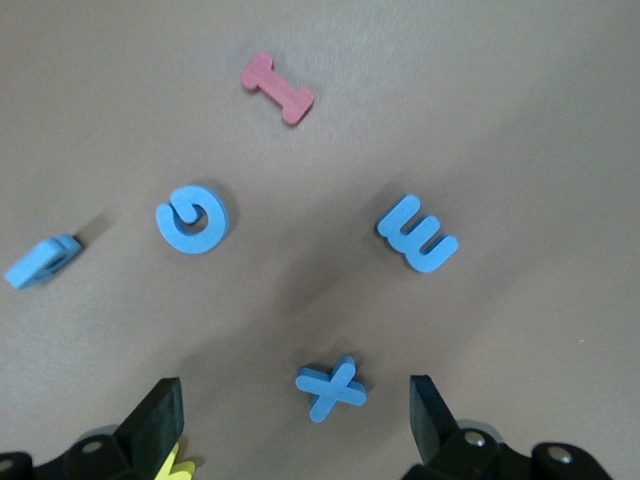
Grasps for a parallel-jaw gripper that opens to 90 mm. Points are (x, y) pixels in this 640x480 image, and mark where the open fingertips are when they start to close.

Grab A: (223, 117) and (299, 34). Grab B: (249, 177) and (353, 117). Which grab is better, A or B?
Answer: A

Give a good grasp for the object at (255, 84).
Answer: [[193, 74], [362, 112]]

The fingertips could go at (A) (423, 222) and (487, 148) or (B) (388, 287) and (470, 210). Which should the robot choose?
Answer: B

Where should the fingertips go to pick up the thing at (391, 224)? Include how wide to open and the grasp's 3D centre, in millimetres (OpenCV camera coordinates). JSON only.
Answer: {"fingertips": [[381, 267], [449, 201]], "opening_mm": 46, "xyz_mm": [46, -3, 189]}

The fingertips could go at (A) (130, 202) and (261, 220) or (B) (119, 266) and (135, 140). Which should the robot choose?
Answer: A

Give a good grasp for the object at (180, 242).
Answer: [[168, 167], [222, 268]]

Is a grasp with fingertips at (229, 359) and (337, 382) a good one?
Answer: No

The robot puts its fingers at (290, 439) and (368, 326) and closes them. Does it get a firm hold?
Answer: Yes

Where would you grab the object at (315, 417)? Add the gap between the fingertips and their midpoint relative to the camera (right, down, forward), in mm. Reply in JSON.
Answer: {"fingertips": [[277, 374], [382, 396]], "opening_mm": 57, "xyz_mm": [5, 76, 204]}

